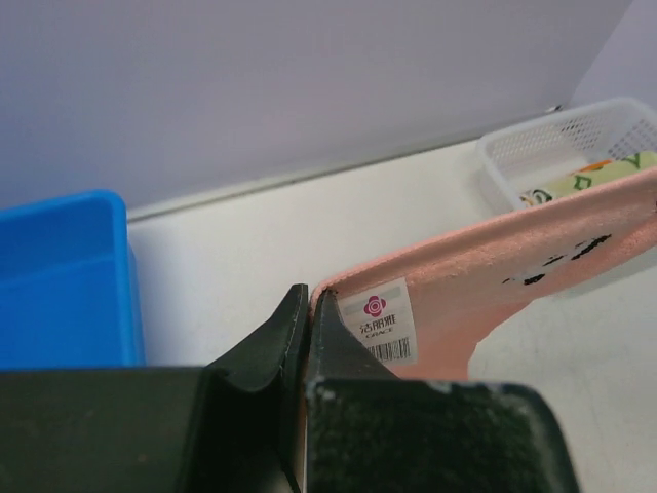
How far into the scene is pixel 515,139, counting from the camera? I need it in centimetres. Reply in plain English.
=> The estimated depth of pixel 515,139 from the camera is 67.7 centimetres.
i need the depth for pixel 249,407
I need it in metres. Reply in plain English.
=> Seen from the camera, pixel 249,407 lies at a depth of 0.044 metres.
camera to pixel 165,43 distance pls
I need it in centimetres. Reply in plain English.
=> Looking through the camera, pixel 165,43 is about 49.1 centimetres away.
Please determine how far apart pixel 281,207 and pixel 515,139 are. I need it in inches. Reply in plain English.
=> The distance from pixel 281,207 to pixel 515,139 is 16.4 inches.
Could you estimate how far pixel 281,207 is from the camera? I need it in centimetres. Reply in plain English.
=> The distance from the camera to pixel 281,207 is 71.3 centimetres.
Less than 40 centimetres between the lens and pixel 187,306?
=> no
